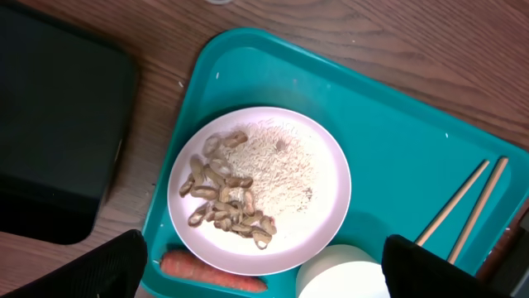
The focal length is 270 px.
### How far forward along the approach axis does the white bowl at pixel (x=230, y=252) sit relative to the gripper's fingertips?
0.146 m from the fingertips.

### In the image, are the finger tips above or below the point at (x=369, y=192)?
In the image, the finger tips are below the point at (x=369, y=192).

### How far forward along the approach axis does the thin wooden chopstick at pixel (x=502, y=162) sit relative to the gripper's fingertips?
0.206 m from the fingertips.

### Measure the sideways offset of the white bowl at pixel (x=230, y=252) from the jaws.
About 0.038 m to the left.

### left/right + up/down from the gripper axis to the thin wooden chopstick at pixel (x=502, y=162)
Go 0.281 m to the right and 0.080 m down.

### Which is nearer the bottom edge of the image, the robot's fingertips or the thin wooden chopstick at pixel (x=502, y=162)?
The robot's fingertips are closer to the bottom edge than the thin wooden chopstick at pixel (x=502, y=162).

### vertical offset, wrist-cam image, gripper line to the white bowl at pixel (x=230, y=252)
0.162 m down.

